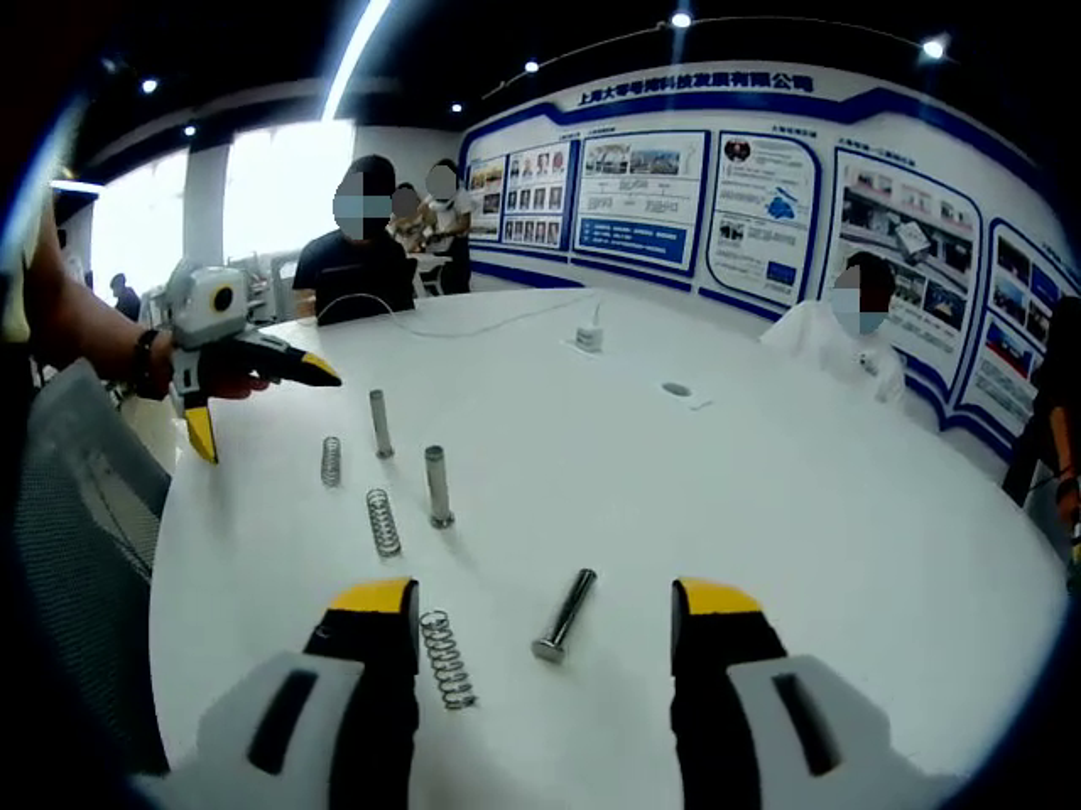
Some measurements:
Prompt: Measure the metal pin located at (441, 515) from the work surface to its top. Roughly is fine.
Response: It's 2 inches tall.

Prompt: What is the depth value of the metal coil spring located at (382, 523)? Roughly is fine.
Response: 8 inches or so.

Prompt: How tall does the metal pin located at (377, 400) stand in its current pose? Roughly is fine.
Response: I'd say 2 inches.

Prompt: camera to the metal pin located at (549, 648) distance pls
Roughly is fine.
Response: The depth is 6 inches.

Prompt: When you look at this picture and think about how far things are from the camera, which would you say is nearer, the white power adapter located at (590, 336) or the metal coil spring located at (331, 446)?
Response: The metal coil spring, by the look of it.

